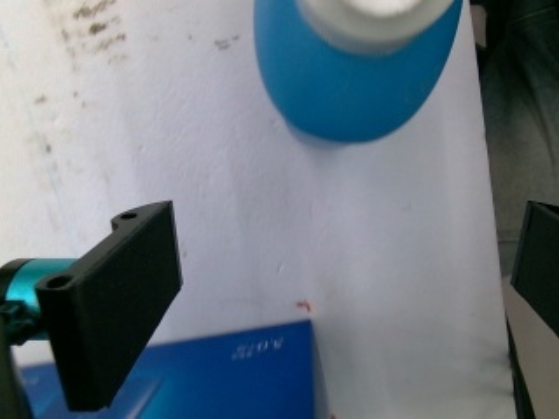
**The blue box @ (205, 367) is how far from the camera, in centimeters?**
24

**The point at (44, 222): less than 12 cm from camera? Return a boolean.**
false

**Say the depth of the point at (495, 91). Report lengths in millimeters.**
367

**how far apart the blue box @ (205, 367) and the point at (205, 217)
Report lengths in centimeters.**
10

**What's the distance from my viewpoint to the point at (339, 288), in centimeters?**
27

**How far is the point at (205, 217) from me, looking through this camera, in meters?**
0.27

